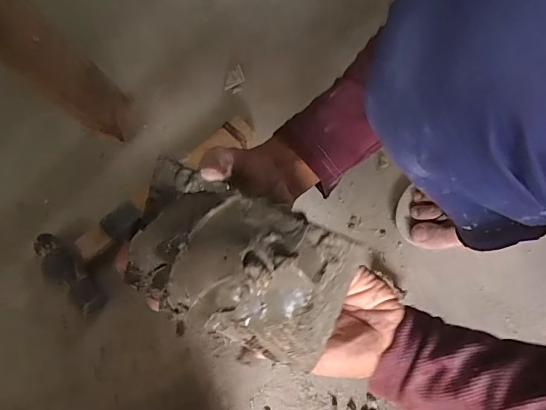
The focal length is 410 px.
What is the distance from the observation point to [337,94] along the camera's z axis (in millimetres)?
364

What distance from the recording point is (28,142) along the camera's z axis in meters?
0.541

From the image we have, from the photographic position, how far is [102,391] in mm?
458

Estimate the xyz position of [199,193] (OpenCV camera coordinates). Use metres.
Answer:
(-0.049, -0.008, 0.271)

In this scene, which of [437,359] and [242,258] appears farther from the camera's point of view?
[437,359]

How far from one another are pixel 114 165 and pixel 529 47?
0.488 m

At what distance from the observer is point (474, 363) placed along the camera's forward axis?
0.912 feet

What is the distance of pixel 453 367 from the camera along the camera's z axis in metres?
0.281

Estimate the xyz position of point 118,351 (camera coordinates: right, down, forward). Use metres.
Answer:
(-0.176, 0.167, 0.471)

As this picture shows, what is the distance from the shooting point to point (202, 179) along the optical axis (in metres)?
0.270

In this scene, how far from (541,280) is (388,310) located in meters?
0.308

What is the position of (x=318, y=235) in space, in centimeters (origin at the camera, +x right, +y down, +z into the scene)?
(2.8, 1.8, 25.2)

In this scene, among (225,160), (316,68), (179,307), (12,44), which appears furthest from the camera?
(316,68)

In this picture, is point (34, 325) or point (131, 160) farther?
point (131, 160)

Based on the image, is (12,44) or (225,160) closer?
(225,160)

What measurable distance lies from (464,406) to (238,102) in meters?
0.449

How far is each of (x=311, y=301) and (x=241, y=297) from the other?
1.92 inches

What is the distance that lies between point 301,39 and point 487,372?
488 mm

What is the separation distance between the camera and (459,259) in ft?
1.692

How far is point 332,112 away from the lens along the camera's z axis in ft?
1.191

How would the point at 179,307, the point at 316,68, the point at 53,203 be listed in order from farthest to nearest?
the point at 316,68 → the point at 53,203 → the point at 179,307

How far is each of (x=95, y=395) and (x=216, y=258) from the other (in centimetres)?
32.6

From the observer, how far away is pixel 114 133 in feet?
1.722
